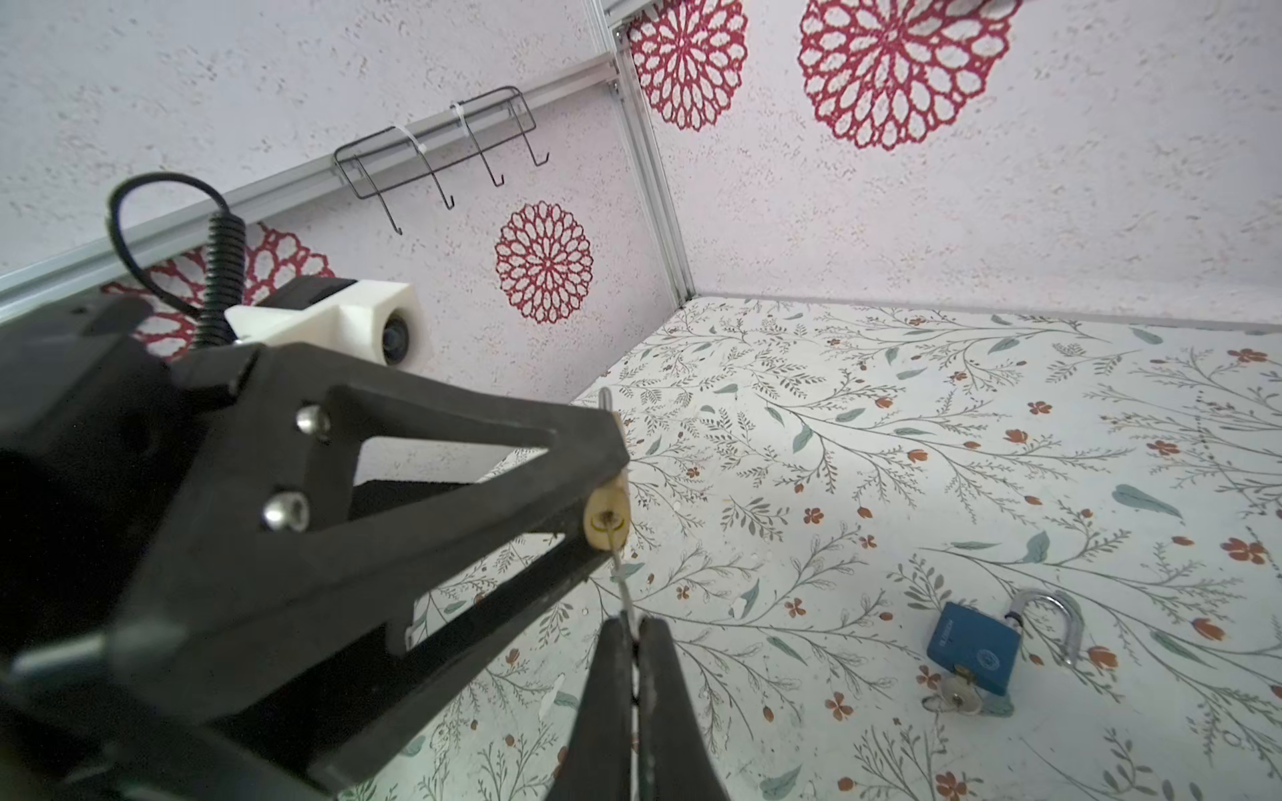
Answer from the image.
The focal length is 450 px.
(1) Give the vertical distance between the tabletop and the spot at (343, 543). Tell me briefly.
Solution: Measured up from the tabletop, the spot at (343, 543) is at 28.0 centimetres.
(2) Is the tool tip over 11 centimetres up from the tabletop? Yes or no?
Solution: Yes
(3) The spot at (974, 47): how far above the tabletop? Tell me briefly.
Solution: Relative to the tabletop, the height of the spot at (974, 47) is 24.1 centimetres.
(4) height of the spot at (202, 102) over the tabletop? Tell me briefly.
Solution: The spot at (202, 102) is 44.6 centimetres above the tabletop.
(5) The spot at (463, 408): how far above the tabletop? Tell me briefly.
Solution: The spot at (463, 408) is 27.7 centimetres above the tabletop.
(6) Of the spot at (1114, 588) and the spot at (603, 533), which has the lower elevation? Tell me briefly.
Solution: The one that's lower is the spot at (1114, 588).
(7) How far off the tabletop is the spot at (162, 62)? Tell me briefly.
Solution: The spot at (162, 62) is 47.9 centimetres above the tabletop.
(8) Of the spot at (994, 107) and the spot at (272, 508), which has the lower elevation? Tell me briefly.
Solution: Of the spot at (994, 107) and the spot at (272, 508), the spot at (994, 107) is lower.
